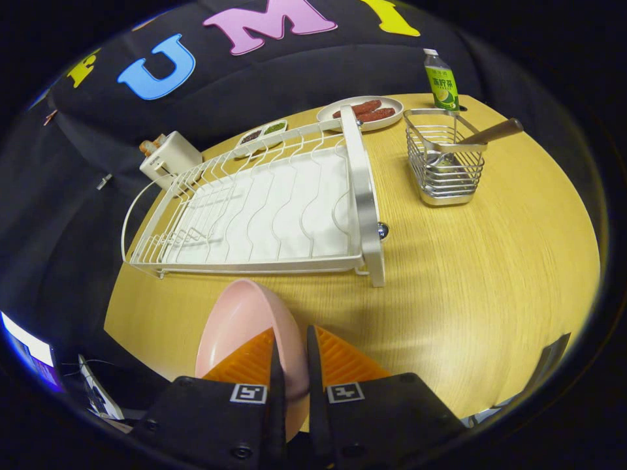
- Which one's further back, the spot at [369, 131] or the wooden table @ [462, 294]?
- the spot at [369, 131]
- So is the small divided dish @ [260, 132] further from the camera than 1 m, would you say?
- no
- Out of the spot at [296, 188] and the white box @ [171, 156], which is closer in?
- the spot at [296, 188]
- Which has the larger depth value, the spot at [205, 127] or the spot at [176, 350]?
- the spot at [205, 127]
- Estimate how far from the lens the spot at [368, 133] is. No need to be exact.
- 0.38 m
